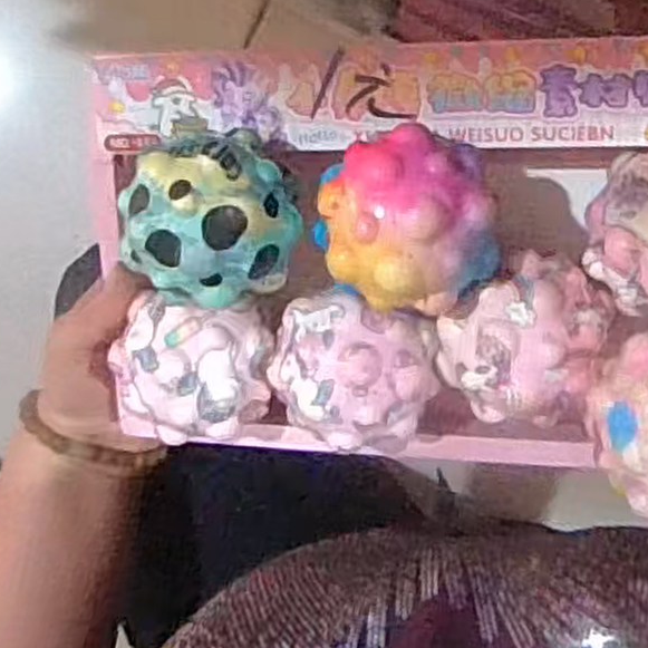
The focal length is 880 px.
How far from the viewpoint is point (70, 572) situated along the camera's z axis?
42.2 cm

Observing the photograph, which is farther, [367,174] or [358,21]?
[358,21]

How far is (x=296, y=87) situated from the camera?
13.25 inches

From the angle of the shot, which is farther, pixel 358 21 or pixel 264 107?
pixel 358 21

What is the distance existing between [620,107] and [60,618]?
32.6 centimetres

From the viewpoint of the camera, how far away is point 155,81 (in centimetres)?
34.9

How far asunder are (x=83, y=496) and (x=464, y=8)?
0.407 m

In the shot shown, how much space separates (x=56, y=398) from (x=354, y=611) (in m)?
0.179

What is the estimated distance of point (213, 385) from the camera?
342mm

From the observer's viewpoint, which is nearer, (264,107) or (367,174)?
(367,174)

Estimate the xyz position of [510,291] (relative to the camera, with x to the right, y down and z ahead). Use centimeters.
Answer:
(6.8, -1.2, 31.8)

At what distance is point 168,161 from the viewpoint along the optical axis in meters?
0.308

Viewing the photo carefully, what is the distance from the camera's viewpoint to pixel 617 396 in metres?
0.302

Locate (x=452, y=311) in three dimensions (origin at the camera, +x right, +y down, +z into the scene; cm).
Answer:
(4.8, -0.5, 32.6)

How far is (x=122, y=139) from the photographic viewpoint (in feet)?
1.174

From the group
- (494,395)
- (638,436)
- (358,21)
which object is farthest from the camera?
(358,21)

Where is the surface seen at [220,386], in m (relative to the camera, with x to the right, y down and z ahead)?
(-0.039, 0.023, 0.343)

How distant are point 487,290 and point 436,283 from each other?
1.14 inches

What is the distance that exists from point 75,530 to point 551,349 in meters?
0.237

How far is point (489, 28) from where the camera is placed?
0.609 m

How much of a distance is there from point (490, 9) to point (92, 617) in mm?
440

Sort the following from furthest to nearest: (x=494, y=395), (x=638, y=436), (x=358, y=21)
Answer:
(x=358, y=21)
(x=494, y=395)
(x=638, y=436)

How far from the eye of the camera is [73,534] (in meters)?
0.422
